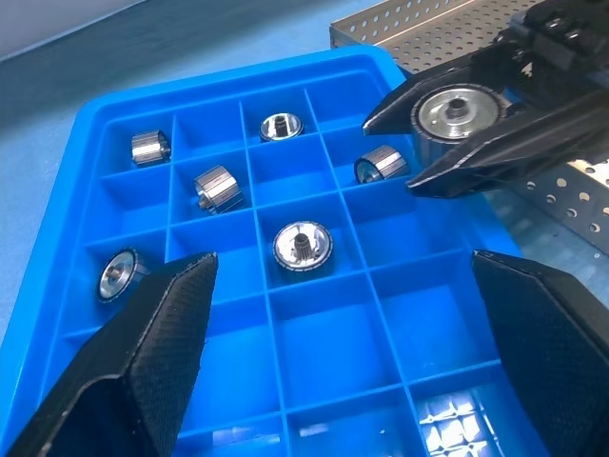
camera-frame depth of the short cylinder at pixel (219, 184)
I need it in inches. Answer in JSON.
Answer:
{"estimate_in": 9.3}
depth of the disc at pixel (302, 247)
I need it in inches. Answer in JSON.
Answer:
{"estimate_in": 8.3}
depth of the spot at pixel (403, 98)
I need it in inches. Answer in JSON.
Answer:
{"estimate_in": 6.7}
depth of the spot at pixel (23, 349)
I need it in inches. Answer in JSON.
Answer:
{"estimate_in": 6.3}
